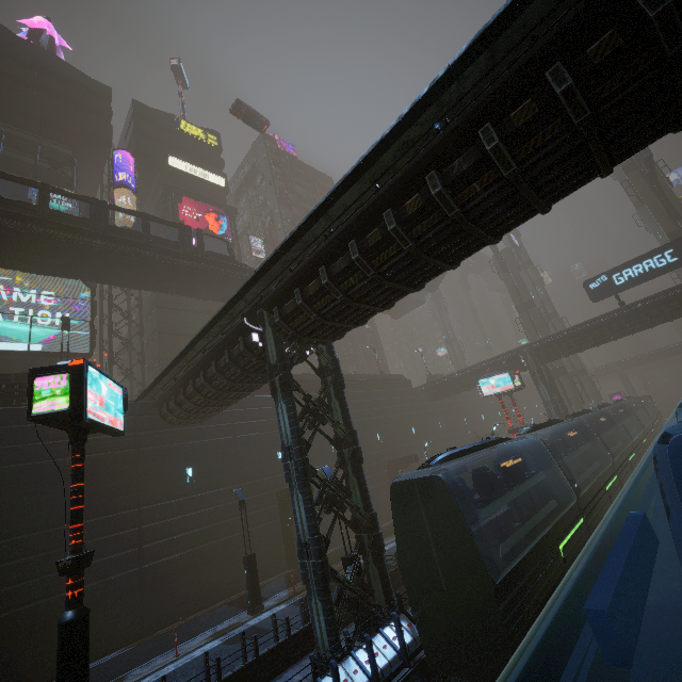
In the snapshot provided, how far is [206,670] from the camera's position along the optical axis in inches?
401

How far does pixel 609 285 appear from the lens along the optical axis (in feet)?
90.2

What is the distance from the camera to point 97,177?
143ft

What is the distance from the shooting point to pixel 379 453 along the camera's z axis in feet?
107

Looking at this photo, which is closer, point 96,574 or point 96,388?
point 96,388

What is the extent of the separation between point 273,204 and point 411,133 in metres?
51.9

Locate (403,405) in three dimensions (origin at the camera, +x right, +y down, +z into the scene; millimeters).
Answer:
(7050, 7291, 38562)

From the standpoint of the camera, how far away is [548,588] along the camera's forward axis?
9633 mm

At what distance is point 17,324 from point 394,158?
107 ft

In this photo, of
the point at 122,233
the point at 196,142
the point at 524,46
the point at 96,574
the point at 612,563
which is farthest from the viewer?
the point at 196,142

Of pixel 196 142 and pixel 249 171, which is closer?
pixel 196 142

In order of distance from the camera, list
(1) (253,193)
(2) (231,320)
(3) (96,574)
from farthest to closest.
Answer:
(1) (253,193) → (3) (96,574) → (2) (231,320)

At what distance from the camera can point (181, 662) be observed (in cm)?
1315

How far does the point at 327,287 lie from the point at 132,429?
54.7ft

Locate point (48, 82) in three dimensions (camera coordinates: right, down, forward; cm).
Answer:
(-3187, -2816, 3716)

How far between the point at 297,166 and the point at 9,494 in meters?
65.7

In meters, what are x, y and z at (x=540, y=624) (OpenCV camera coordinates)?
(5.17, 7.35, 8.82)

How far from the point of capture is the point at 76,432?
8570 mm

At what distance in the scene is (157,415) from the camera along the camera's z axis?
21000 millimetres

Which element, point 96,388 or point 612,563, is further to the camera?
point 96,388

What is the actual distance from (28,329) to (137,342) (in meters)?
12.1

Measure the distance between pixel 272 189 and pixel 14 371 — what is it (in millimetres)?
42512

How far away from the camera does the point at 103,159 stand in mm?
41500
